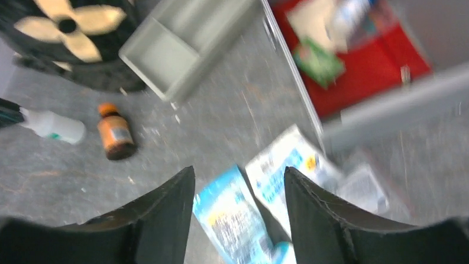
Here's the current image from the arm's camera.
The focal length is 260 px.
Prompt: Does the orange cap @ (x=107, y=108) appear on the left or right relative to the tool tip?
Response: Left, I think.

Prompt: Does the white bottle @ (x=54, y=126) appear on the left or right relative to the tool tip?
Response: Left, I think.

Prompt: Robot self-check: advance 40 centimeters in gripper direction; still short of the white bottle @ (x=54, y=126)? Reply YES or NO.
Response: NO.

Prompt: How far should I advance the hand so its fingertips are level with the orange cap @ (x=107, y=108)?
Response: Estimated 238 millimeters.

